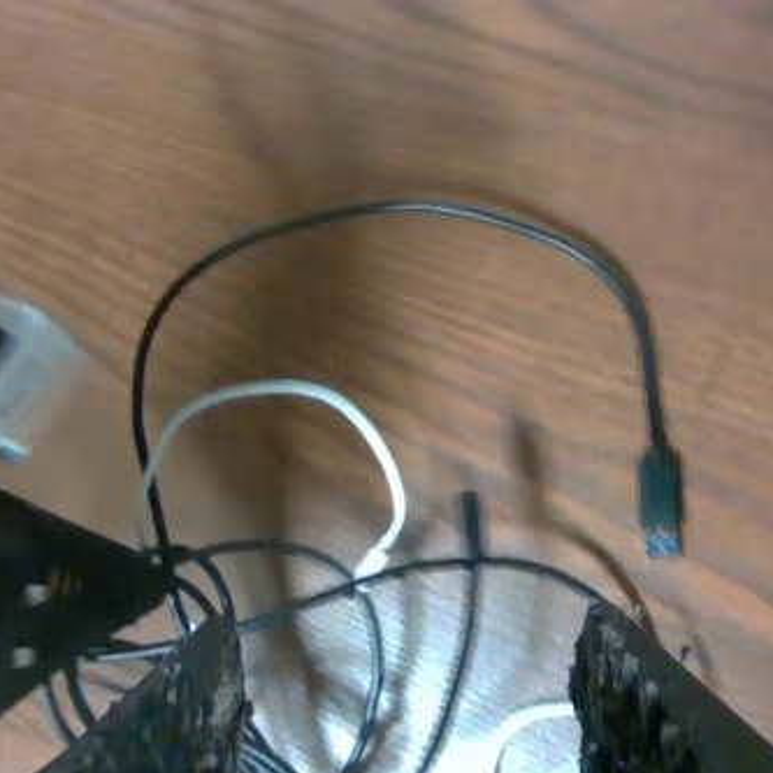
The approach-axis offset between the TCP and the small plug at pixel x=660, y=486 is 18 cm.
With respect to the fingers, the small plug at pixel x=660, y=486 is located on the right.
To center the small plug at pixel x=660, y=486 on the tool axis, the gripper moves 10 cm to the right and 8 cm down.
